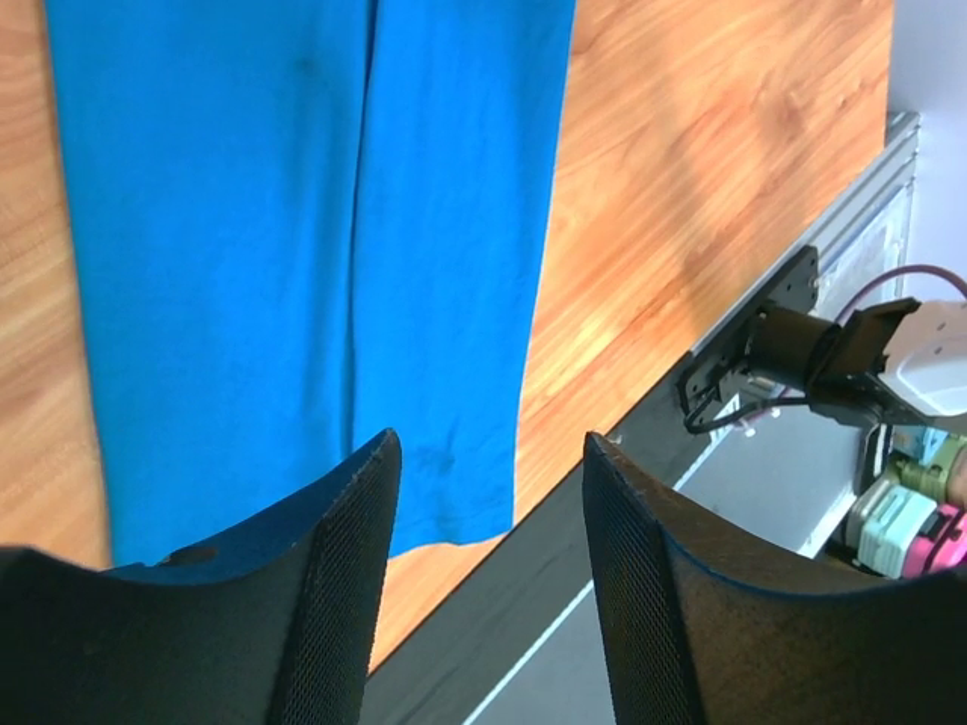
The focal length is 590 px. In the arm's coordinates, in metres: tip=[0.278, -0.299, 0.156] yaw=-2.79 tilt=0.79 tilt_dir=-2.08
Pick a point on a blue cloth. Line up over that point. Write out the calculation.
Blue cloth: pixel (310, 180)
Where the gripper would land: (290, 314)
Gap right in the image ≈ 0.014 m
Gap up in the image ≈ 0.056 m
Image right, in the arm's axes = (cos(yaw), sin(yaw)) = (cos(-2.79), sin(-2.79)) = (-0.939, -0.344)
Image up, in the arm's axes = (-sin(yaw), cos(yaw)) = (0.344, -0.939)
Move = gap right * image right + gap up * image up = 0.014 * (-0.939, -0.344) + 0.056 * (0.344, -0.939) = (0.006, -0.057) m
Goal = tip + move = (0.278, -0.299) + (0.006, -0.057) = (0.284, -0.356) m
Distance to move = sqrt(0.006^2 + (-0.057)^2) = 0.057 m
Lined up already (within 0.02 m)? 0.057 >= 0.02, so no
